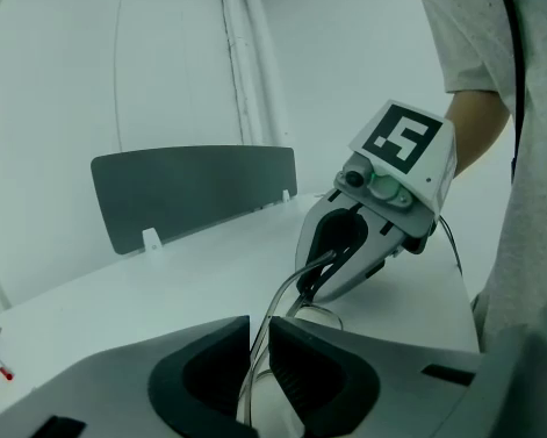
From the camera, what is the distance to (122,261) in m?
0.335

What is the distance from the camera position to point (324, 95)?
2.820 feet

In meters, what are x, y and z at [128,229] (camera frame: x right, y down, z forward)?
(-0.347, 0.020, 0.343)

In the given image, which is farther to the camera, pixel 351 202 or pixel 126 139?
pixel 126 139

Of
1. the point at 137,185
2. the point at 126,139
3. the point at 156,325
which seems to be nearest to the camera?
the point at 156,325

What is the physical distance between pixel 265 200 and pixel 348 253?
0.594 metres

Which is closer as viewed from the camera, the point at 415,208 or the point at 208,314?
the point at 415,208

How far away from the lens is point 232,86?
71.7 centimetres

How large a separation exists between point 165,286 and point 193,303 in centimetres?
7.8

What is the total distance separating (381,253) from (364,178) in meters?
0.068

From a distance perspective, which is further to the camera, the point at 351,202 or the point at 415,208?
the point at 351,202

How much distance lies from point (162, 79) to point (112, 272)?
2.107 ft

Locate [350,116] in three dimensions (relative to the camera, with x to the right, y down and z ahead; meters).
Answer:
(0.426, -0.565, 0.875)

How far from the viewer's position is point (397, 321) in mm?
141

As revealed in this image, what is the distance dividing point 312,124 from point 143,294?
1.020m

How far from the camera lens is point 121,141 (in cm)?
39.5

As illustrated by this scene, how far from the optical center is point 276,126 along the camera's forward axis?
2.850ft

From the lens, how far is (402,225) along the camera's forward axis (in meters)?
0.134

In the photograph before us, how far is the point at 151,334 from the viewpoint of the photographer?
144 millimetres

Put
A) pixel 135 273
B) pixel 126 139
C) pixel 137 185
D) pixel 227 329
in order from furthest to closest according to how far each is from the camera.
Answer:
pixel 126 139
pixel 137 185
pixel 135 273
pixel 227 329

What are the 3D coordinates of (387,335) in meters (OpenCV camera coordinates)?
(0.107, 0.104, 0.129)

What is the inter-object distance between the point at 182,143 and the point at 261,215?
1.269ft

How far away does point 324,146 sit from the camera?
92.5 cm
